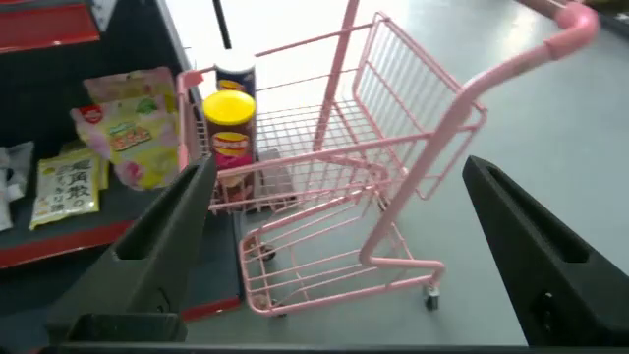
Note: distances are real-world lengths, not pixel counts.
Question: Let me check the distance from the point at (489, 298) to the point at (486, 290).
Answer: About 2.6cm

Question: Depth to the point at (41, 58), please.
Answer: About 66.8cm

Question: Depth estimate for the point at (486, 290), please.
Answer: About 107.6cm

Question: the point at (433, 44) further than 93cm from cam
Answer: Yes

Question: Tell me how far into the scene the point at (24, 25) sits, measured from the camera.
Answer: About 36.7cm

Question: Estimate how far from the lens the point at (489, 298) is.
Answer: About 106.0cm

